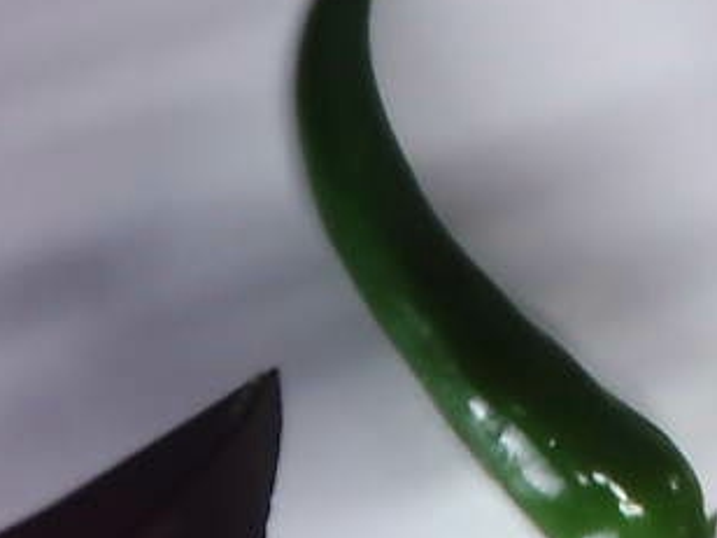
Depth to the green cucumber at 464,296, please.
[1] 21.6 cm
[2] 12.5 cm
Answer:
1
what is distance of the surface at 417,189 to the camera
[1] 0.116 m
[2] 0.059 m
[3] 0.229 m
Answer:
3
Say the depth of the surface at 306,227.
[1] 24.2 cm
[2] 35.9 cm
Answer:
1
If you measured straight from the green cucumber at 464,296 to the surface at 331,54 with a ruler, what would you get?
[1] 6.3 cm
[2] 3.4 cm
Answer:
1
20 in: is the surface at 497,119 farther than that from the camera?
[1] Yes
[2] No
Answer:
2
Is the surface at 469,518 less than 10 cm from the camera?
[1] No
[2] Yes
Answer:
1
